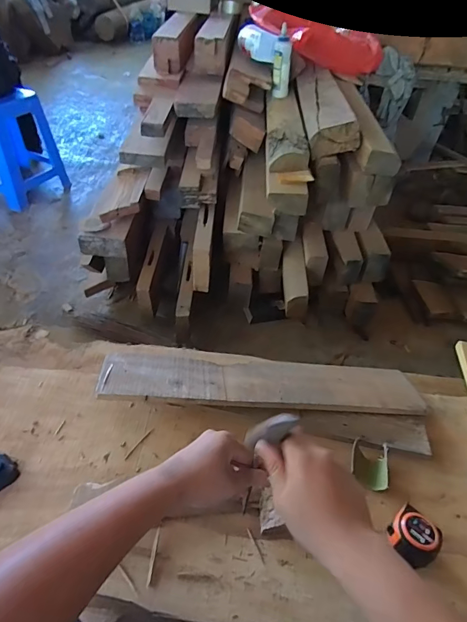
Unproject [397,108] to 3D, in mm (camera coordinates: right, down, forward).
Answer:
(664, -821, 1587)

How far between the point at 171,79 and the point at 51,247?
0.820 meters

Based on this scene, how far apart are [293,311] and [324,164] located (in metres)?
0.439

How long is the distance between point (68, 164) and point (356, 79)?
56.88 inches

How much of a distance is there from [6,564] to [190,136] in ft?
4.326

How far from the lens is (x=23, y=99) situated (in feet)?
5.273

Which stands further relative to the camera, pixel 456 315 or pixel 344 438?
pixel 456 315

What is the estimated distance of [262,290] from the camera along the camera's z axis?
1358mm

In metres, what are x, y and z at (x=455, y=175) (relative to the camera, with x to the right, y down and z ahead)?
(1.176, -0.717, 2.075)

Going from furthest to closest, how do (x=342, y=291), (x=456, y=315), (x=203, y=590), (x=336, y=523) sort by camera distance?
(x=456, y=315) > (x=342, y=291) > (x=203, y=590) > (x=336, y=523)

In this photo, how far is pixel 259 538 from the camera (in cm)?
55.7

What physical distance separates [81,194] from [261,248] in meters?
1.094

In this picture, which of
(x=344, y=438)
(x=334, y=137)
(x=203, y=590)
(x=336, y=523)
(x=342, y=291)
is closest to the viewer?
(x=336, y=523)

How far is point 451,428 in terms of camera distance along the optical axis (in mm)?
732

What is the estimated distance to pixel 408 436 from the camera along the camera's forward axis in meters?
0.679

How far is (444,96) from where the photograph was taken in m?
1.917

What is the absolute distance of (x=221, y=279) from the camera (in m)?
1.358

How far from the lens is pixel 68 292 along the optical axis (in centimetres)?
147.8

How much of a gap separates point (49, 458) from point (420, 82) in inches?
77.97

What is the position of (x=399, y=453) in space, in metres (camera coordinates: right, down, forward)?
(0.288, 0.246, 0.677)

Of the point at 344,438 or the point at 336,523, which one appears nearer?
the point at 336,523

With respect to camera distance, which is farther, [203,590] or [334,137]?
[334,137]

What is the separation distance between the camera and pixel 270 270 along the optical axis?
1311 millimetres
